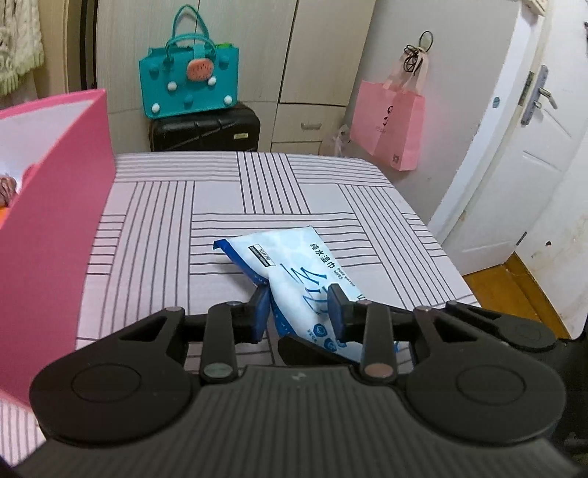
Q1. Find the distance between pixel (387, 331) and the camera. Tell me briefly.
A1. 0.080 meters.

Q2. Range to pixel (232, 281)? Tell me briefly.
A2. It's about 0.218 meters away.

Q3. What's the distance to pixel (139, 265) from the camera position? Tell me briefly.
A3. Roughly 0.206 meters from the viewpoint.

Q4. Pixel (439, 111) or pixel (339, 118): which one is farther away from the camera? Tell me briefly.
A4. Pixel (339, 118) is farther.

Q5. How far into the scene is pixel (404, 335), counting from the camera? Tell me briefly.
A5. That's 0.095 meters.

